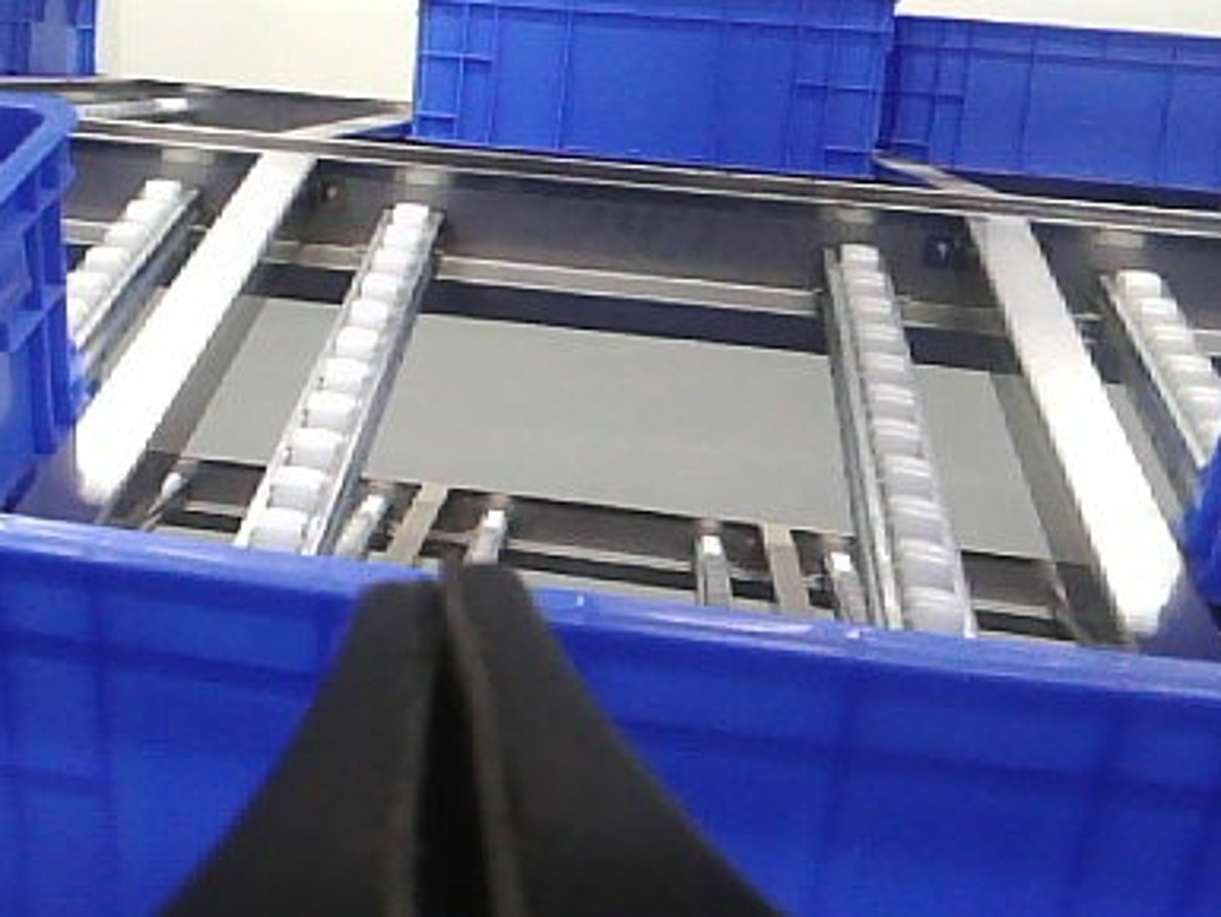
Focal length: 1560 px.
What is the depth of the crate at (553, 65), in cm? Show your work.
Physical span ≈ 41.6 cm
Edge pixels: (420, 57), (879, 88)
Span in the image = √((879 − 420)² + (88 − 57)²) = 460 px
Depth = focal length × physical span / span in the image = 1560 × 41.6 / 460 = 141.1 cm
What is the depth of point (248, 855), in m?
0.08
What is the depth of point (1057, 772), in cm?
40.3
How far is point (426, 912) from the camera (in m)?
0.08
